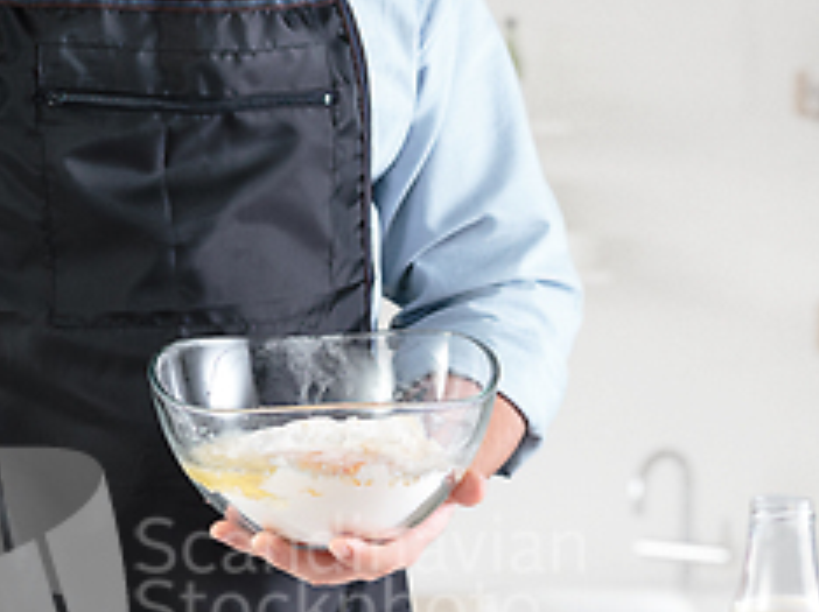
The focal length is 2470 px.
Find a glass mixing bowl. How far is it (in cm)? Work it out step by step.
Position in the image: (327, 424)
Edges: (162, 428), (488, 421)
Apparent size = √((488 − 162)² + (428 − 421)²) = 326 px
Real size ≈ 21.2 cm
Distance = focal length × real size / apparent size = 2470 × 21.2 / 326 = 160.6 cm
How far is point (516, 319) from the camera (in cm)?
196.7
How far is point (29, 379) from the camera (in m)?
1.898
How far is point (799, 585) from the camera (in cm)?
146.5
